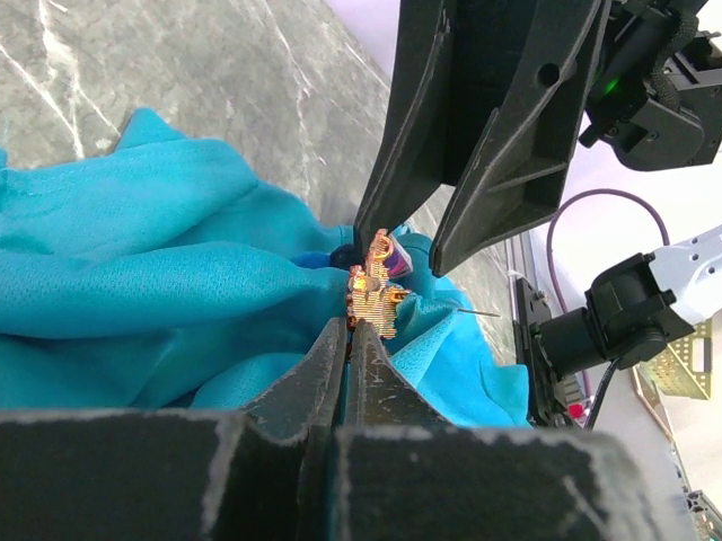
Query: Find out if the surface at (568, 386) is farther than 40 centimeters from the camera
A: Yes
B: No
Result: A
Query: Could you estimate how far the surface at (689, 451) is from the camera?
A: 71 centimeters
B: 150 centimeters
Result: B
Query: Looking at this photo, what's the depth of the surface at (11, 239)?
A: 11 centimeters
B: 18 centimeters
C: 28 centimeters
Result: B
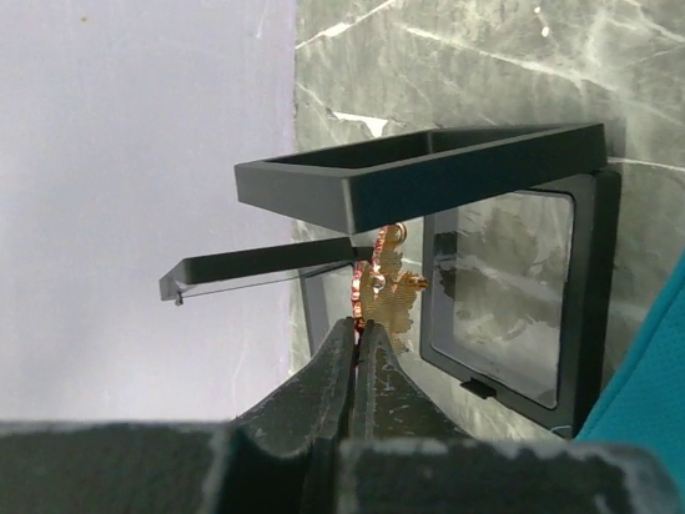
Query: Find out if the surface at (185, 236) is farther than 80 centimeters from the camera
A: No
B: Yes
Result: A
Query: Could you estimate how far the surface at (162, 220) is from the camera?
A: 17 centimeters
B: 30 centimeters
Result: B
Query: Looking at this photo, what's the depth of the surface at (295, 426)?
A: 1 centimeter
B: 4 centimeters
C: 2 centimeters
D: 8 centimeters
Result: D
